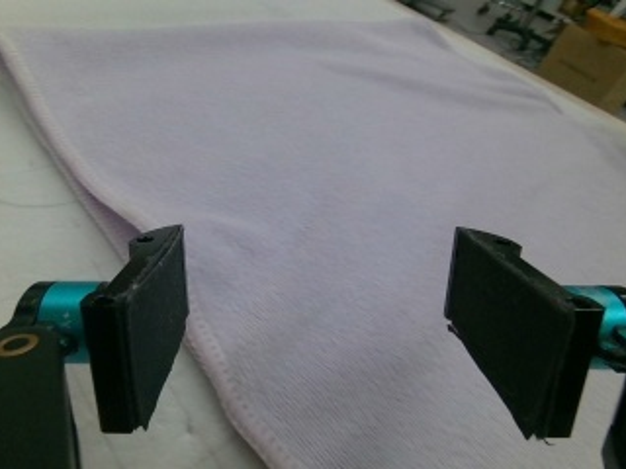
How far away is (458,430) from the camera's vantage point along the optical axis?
136mm

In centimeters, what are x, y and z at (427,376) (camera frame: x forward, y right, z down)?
(14.7, 3.8, 4.8)

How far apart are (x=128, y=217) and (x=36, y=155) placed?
54 mm

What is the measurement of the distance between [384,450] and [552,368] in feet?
0.228

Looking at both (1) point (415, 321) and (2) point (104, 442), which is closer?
(2) point (104, 442)

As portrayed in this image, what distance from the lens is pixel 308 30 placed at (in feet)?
1.185

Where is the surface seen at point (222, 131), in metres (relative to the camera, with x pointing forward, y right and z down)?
(0.215, -0.047, -0.053)

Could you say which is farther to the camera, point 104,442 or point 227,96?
point 227,96

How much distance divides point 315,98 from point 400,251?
0.431 feet

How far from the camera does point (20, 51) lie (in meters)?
0.201

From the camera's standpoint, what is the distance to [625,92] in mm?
2446

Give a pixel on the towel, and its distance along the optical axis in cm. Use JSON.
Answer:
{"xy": [331, 147], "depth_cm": 23.6}

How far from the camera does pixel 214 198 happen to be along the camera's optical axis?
178mm

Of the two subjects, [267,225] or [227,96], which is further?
[227,96]

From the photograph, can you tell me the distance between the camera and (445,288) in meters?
0.181

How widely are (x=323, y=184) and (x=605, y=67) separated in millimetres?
2704

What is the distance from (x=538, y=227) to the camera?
0.238 meters

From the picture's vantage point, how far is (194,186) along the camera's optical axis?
0.180 meters
